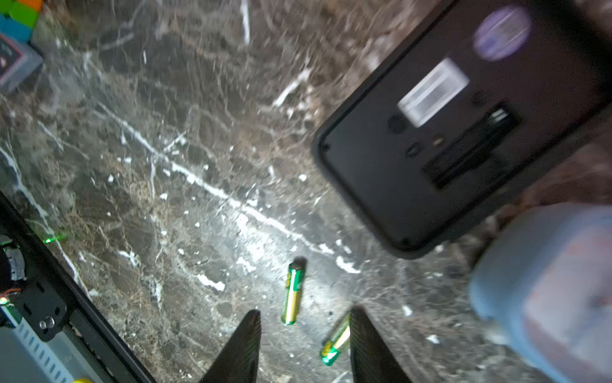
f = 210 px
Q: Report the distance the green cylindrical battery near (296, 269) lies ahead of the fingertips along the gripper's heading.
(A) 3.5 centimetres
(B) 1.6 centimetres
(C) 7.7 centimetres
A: (C) 7.7 centimetres
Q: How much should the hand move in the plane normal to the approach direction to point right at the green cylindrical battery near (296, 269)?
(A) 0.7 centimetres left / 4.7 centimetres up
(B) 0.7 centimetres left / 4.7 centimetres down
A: (B) 0.7 centimetres left / 4.7 centimetres down
